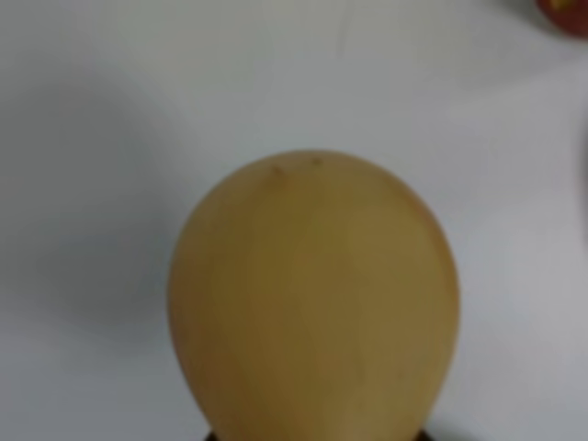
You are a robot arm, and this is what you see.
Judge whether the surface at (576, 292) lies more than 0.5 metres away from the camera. No
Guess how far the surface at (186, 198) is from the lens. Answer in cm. Approximately 21.2 centimetres
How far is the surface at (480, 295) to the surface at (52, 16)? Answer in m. Approximately 0.191 metres
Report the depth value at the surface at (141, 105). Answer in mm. Approximately 207 millimetres
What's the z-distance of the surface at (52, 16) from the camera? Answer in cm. Approximately 19.8 centimetres
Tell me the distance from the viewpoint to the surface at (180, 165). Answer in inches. Approximately 8.3 inches
